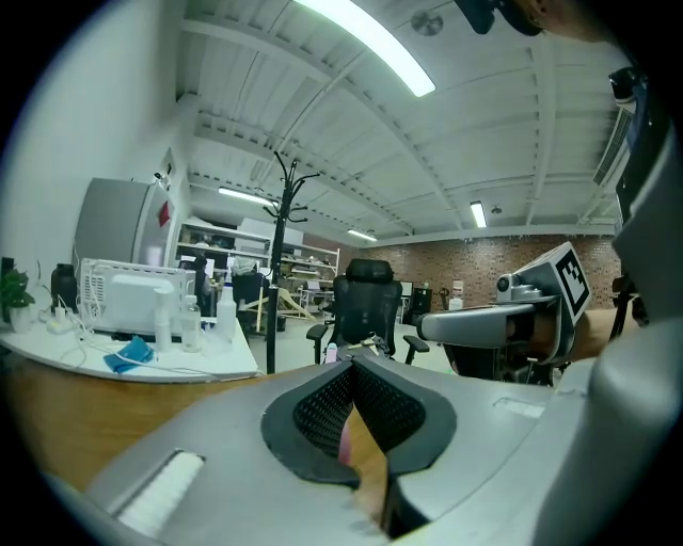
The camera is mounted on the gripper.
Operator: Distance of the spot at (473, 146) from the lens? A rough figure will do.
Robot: 4ft
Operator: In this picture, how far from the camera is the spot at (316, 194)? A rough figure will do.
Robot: 11ft
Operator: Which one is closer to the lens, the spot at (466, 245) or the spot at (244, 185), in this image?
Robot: The spot at (244, 185)
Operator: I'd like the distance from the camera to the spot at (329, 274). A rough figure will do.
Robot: 15ft
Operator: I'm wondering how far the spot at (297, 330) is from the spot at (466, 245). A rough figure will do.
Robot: 14ft
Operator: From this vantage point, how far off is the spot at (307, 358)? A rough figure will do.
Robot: 6ft
